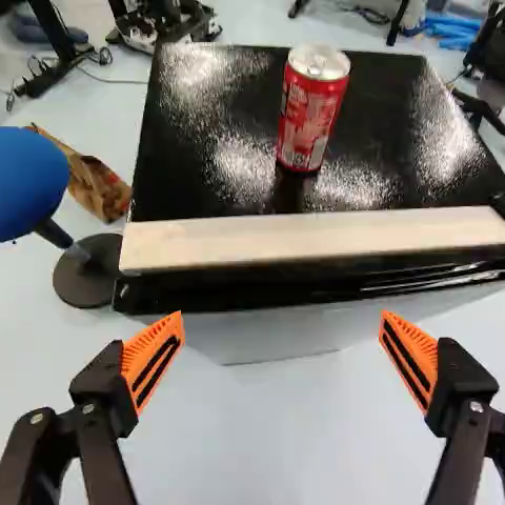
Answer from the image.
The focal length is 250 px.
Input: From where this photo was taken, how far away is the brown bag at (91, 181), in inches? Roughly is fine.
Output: about 37 inches
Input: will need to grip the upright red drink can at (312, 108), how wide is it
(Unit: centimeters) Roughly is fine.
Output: about 6 centimeters
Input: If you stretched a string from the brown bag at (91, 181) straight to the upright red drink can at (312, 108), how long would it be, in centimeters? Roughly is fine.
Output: about 102 centimeters
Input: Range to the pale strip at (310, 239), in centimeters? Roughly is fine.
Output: about 26 centimeters
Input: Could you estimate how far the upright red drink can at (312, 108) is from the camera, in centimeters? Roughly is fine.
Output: about 23 centimeters
